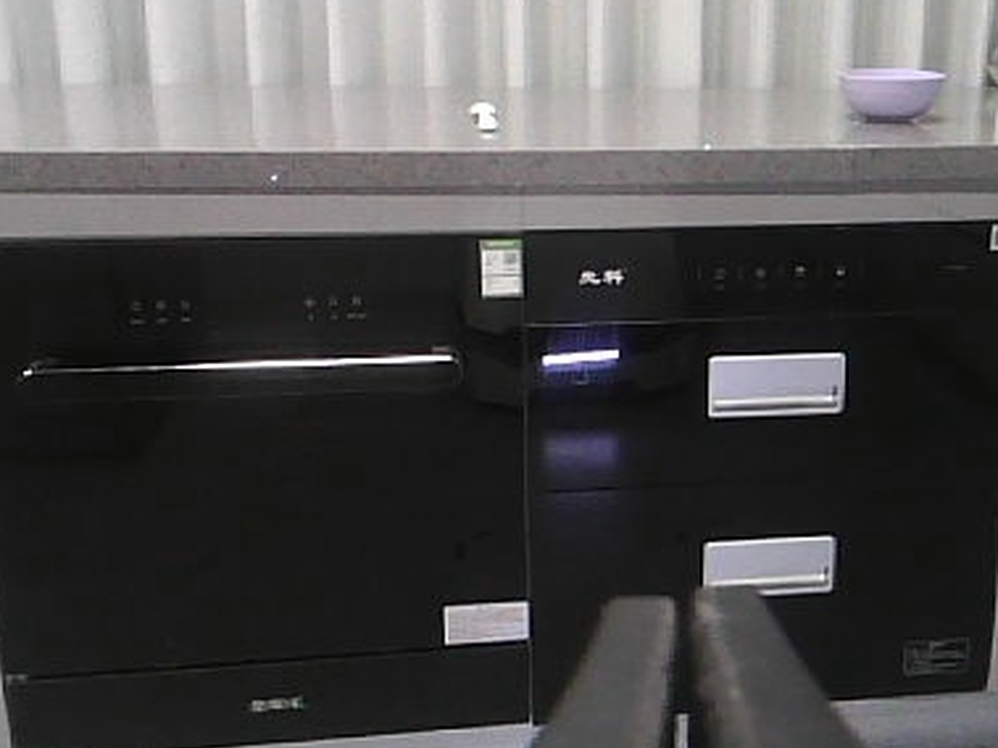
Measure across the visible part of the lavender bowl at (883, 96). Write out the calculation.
Actual size: about 11.5 cm
Opposite edges: (843, 96), (938, 96)
Size in pixels = 938 - 843 = 95 px
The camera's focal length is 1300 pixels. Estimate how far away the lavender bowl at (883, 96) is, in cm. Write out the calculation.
Depth = focal length * actual size / size in pixels = 1300 * 11.5 / 95 = 157.4 cm
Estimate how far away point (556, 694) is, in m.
1.586
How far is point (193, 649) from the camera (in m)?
1.482
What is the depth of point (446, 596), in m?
1.516
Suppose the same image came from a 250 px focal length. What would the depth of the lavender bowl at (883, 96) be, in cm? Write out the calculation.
Depth = focal length * actual size / size in pixels = 250 * 11.5 / 95 = 30.3 cm
